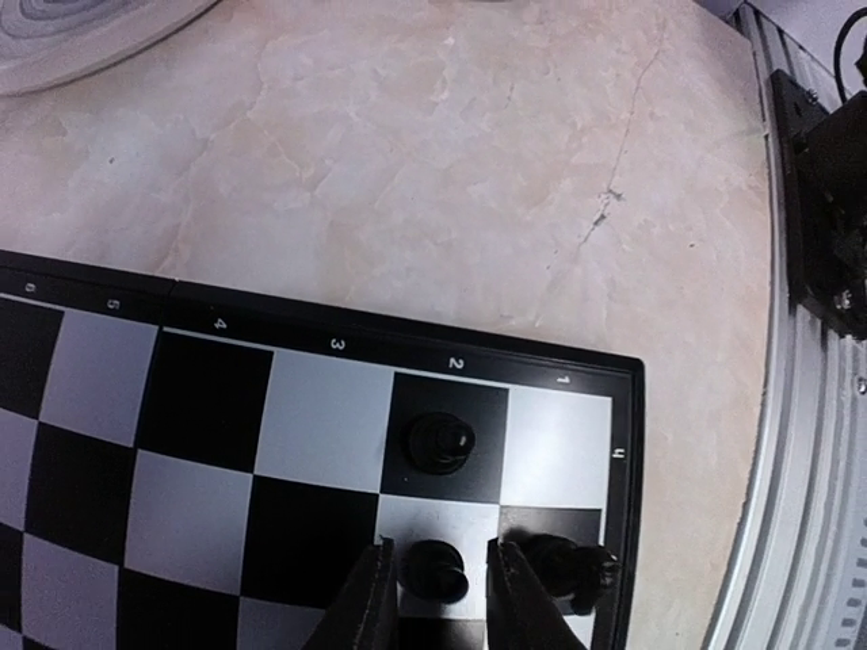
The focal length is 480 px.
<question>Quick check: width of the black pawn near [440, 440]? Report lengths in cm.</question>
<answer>1.7 cm</answer>
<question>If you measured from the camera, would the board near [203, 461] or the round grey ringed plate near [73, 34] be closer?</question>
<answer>the board</answer>
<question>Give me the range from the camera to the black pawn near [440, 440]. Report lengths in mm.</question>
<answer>116 mm</answer>
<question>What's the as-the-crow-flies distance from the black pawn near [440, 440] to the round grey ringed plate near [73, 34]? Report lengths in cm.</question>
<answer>21.8 cm</answer>
